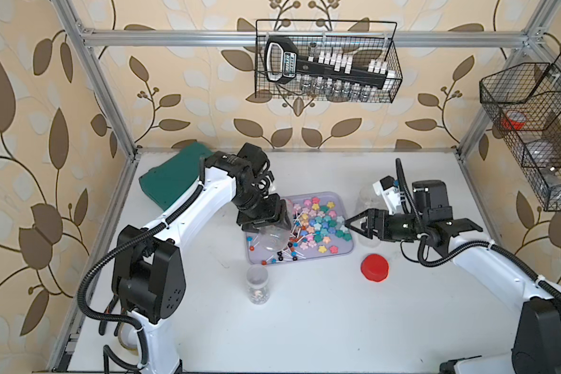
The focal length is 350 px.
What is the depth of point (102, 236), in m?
1.068
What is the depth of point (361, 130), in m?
1.189
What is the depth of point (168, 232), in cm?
51.1
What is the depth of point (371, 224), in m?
0.758
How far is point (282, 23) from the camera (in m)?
0.919
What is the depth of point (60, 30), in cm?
89.0
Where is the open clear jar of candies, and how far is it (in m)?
(257, 277), 0.846 m
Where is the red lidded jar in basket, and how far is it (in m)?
(516, 122), 0.823 m
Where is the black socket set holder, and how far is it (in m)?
(334, 74), 0.846 m
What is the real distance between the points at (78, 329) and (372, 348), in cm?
71.9
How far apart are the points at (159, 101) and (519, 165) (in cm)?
99.8
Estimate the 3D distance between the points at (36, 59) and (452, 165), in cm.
123.2
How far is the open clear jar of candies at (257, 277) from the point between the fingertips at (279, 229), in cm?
12.7
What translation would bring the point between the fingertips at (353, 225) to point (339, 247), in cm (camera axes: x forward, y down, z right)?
12.7, 7.6, -1.2
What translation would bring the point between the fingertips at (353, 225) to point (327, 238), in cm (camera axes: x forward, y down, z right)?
14.3, 5.1, -4.1
